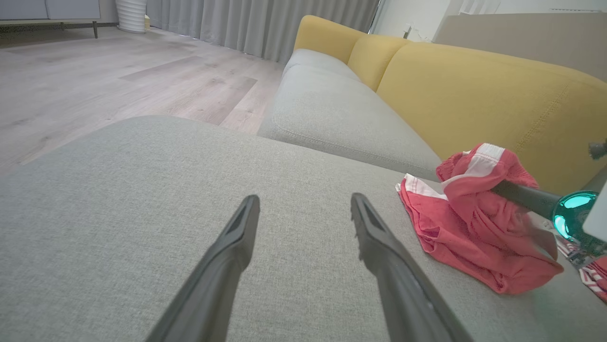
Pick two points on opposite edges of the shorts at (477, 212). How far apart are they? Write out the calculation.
True span: about 16.6 cm
Opposite edges: (453, 154), (512, 294)
Span in the image = sqrt((512 - 453)^2 + (294 - 154)^2) = 152 px
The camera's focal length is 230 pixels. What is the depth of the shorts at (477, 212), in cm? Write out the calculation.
Depth = focal length * true span / span in the image = 230 * 16.6 / 152 = 25.1 cm
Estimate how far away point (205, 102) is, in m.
1.446
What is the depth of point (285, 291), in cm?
19.0
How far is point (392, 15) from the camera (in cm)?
245.6
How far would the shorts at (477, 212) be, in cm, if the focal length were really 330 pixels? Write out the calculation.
Depth = focal length * true span / span in the image = 330 * 16.6 / 152 = 36.0 cm
